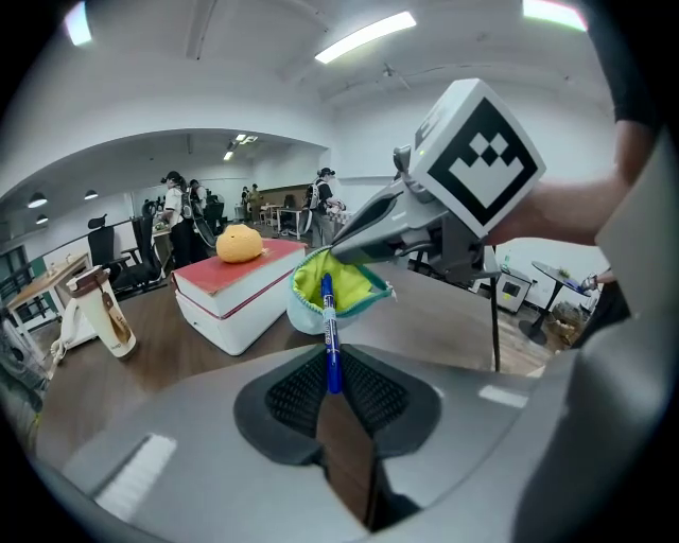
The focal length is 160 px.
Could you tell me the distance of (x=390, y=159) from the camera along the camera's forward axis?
2.468 metres

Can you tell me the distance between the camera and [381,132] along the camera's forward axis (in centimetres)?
234.6

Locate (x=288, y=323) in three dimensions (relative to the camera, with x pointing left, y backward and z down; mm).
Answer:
(106, -333, 122)

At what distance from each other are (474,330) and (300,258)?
0.477 m

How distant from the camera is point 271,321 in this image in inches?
12.51

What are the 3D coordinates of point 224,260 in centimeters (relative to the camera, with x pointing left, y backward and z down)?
(22.5, -28.4, -1.7)

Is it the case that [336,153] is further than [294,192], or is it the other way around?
[294,192]

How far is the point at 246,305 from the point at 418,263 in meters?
2.669

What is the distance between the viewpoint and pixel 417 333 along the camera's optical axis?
31.3 centimetres

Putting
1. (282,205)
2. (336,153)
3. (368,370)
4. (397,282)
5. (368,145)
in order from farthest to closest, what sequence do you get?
(282,205), (336,153), (368,145), (397,282), (368,370)

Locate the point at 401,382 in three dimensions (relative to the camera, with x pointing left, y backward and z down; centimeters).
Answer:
(-2.9, -6.0, 5.1)

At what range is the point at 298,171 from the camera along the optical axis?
395.6 cm

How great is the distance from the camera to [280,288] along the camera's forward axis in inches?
13.38

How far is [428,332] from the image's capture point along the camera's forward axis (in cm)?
31.4

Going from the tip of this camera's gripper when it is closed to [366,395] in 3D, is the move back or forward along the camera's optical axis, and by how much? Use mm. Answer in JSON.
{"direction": "back", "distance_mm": 31}

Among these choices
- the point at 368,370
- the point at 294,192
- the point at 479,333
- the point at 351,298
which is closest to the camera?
the point at 368,370

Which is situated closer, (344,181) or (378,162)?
(378,162)

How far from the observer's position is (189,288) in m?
0.219

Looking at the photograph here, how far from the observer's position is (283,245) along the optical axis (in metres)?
0.397

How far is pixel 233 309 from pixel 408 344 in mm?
328

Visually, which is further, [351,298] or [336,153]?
[336,153]

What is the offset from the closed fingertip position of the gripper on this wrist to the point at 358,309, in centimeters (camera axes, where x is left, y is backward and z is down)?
(-1.5, -5.5, -1.1)

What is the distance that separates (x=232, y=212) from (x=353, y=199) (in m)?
4.796

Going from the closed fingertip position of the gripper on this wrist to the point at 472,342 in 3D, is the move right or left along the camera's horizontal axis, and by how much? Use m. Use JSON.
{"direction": "right", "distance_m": 0.296}

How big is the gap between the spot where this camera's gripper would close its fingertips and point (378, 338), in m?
0.226

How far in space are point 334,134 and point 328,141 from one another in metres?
0.263

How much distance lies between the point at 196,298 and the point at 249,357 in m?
0.138
